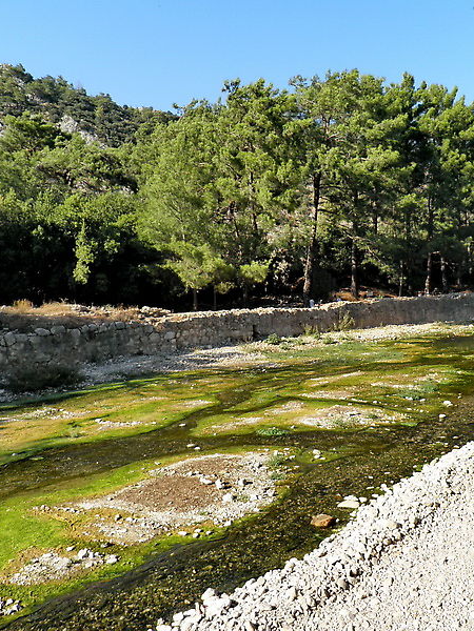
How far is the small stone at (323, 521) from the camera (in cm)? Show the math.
Edge pixels: (310, 519), (335, 523)
True size ~ 25.5 cm
Size in the image = sqrt((335 - 310)**2 + (523 - 519)**2) = 25 px
Focal length ~ 510 px
Depth = focal length * true size / size in the image = 510 * 25.5 / 25 = 520.2 cm
